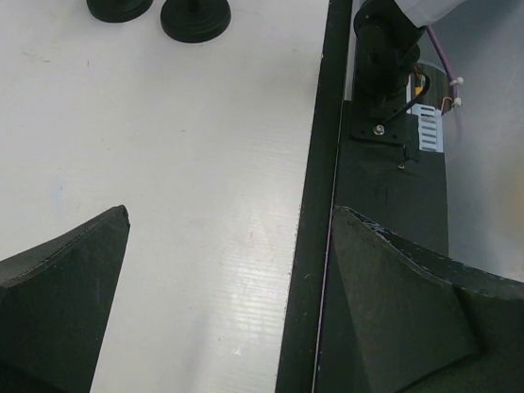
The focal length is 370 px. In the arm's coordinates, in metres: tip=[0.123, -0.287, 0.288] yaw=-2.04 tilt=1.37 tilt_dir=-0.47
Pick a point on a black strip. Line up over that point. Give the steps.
Black strip: pixel (299, 343)
Spot straight below the gripper: (245, 310)
Gap right in the picture ~ 0.056 m
Gap up in the picture ~ -0.033 m
Picture right, in the arm's axes = (cos(yaw), sin(yaw)) = (cos(-2.04), sin(-2.04)) = (-0.452, -0.892)
Picture up, in the arm's axes = (-sin(yaw), cos(yaw)) = (0.892, -0.452)
Move = gap right * picture right + gap up * picture up = 0.056 * (-0.452, -0.892) + (-0.033) * (0.892, -0.452) = (-0.055, -0.035) m
Goal = tip + move = (0.123, -0.287) + (-0.055, -0.035) = (0.068, -0.322) m
Length of the move = sqrt((-0.055)**2 + (-0.035)**2) = 0.065 m
Lined up before the move (within 0.02 m)? 0.065 >= 0.02, so no
